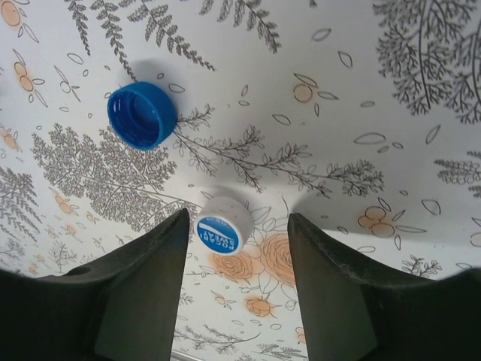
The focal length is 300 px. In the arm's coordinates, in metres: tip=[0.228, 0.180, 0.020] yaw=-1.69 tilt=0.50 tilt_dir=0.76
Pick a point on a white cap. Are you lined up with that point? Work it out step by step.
White cap: pixel (223, 223)
Where the gripper would land: (238, 217)
Error right in the image ≈ -0.004 m
Error up in the image ≈ 0.001 m
Image right, in the arm's axes = (cos(yaw), sin(yaw)) = (cos(-1.69), sin(-1.69)) = (-0.119, -0.993)
Image up, in the arm's axes = (-sin(yaw), cos(yaw)) = (0.993, -0.119)
Move = error right × image right + error up × image up = -0.004 × (-0.119, -0.993) + 0.001 × (0.993, -0.119) = (0.001, 0.004) m
Target = tip + move = (0.228, 0.180) + (0.001, 0.004) = (0.229, 0.184) m
Distance to move = √(0.001² + 0.004²) = 0.004 m
Lined up (within 0.02 m)? 0.004 < 0.02, so yes
